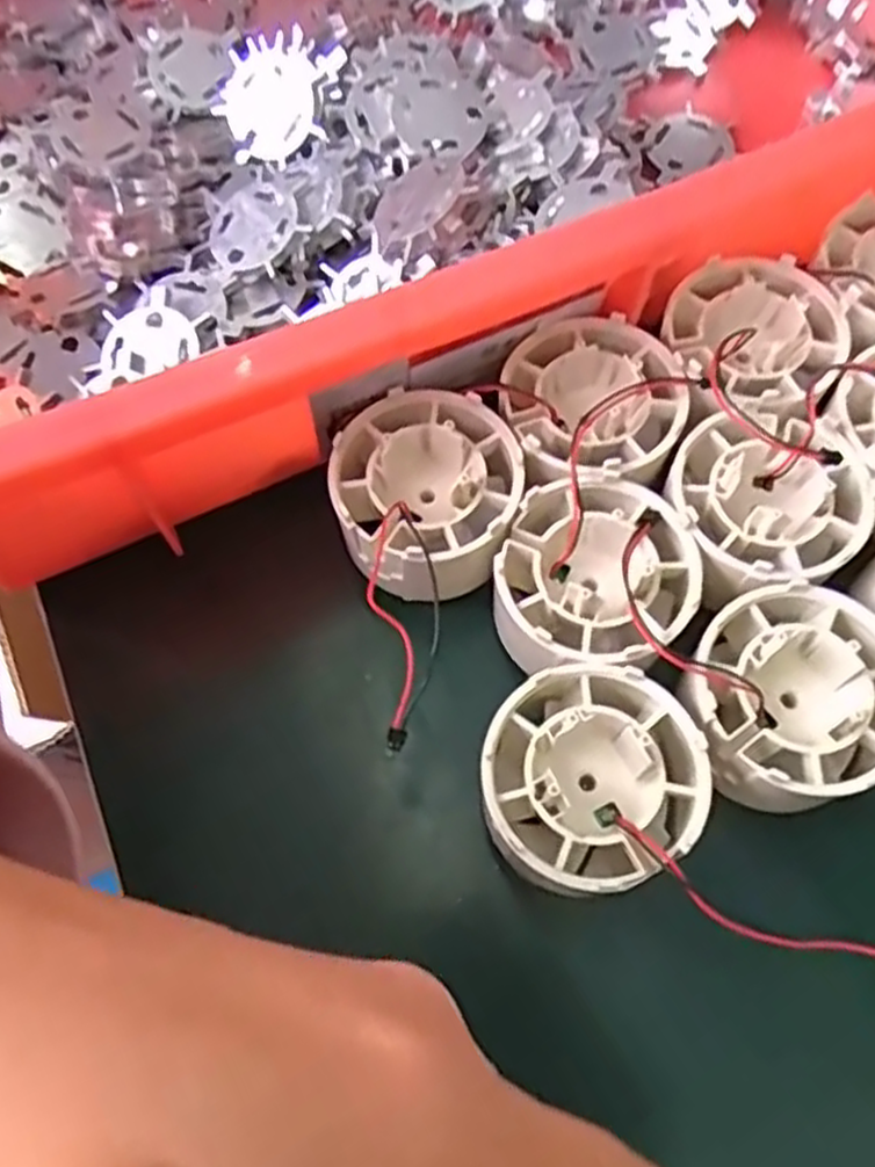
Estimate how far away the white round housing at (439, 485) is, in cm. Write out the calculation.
Opposite edges: (425, 390), (425, 603)
Real size ≈ 6.0 cm
Size in the image = 603 − 390 = 213 px
Focal length ≈ 870 px
Distance from the camera = focal length × real size / size in the image = 870 × 6.0 / 213 = 24.5 cm
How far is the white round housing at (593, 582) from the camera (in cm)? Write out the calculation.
Opposite edges: (492, 576), (702, 576)
Real size ≈ 5.6 cm
Size in the image = 702 − 492 = 210 px
Distance from the camera = focal length × real size / size in the image = 870 × 5.6 / 210 = 23.2 cm
